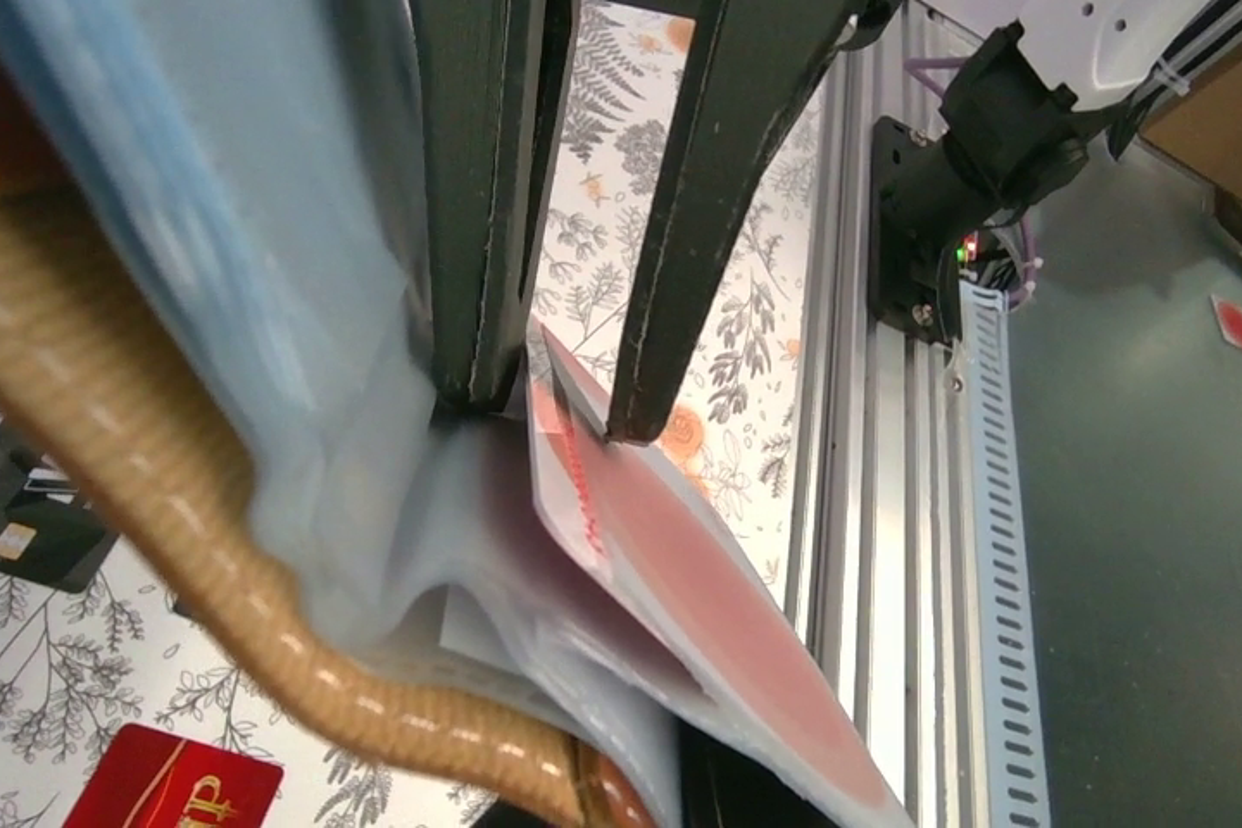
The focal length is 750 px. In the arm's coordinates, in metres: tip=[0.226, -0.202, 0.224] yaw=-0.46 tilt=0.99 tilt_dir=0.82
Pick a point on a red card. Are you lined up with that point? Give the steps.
Red card: at (168, 780)
Going straight down, the gripper lands at: (427, 769)
Gap right in the image ≈ -0.082 m
Gap up in the image ≈ -0.005 m
Image right, in the arm's axes = (cos(yaw), sin(yaw)) = (cos(-0.46), sin(-0.46)) = (0.896, -0.444)
Image up, in the arm's axes = (-sin(yaw), cos(yaw)) = (0.444, 0.896)
Move = gap right · image right + gap up · image up = -0.082 · (0.896, -0.444) + (-0.005) · (0.444, 0.896) = (-0.076, 0.032) m
New position = tip + move = (0.226, -0.202) + (-0.076, 0.032) = (0.150, -0.170) m
Distance to move = √((-0.076)² + 0.032²) = 0.082 m
Lined up (within 0.02 m)? 0.082 ≥ 0.02, so no
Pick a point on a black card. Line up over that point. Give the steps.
Black card: at (11, 521)
Going straight down, the gripper lands at: (427, 769)
Gap right in the image ≈ -0.150 m
Gap up in the image ≈ 0.074 m
Image right, in the arm's axes = (cos(yaw), sin(yaw)) = (cos(-0.46), sin(-0.46)) = (0.896, -0.444)
Image up, in the arm's axes = (-sin(yaw), cos(yaw)) = (0.444, 0.896)
Move = gap right · image right + gap up · image up = -0.150 · (0.896, -0.444) + 0.074 · (0.444, 0.896) = (-0.102, 0.133) m
New position = tip + move = (0.226, -0.202) + (-0.102, 0.133) = (0.124, -0.069) m
Distance to move = √((-0.102)² + 0.133²) = 0.168 m
Already lined up (within 0.02 m)? 0.168 ≥ 0.02, so no
